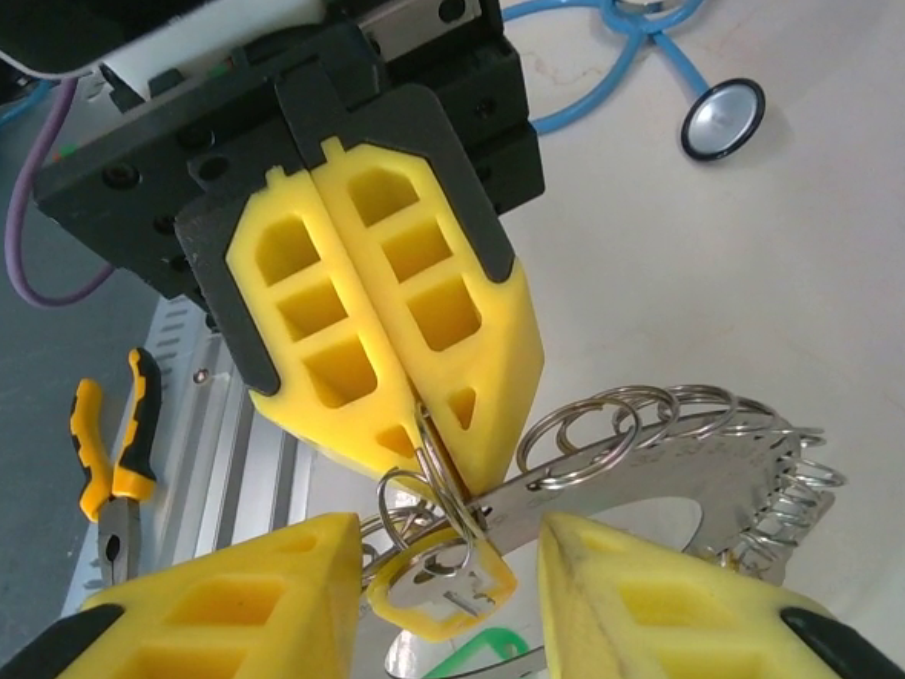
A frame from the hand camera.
Q1. Leaving out the nearer of the yellow-tagged key near (437, 586) and the green tag near (483, 644) to the camera, is the yellow-tagged key near (437, 586) the one left?
A1. No.

Q2. Suppose a sound pulse were emitted from the camera. Which would it hit later, the yellow-tagged key near (437, 586) or the green tag near (483, 644)?
A2. The green tag.

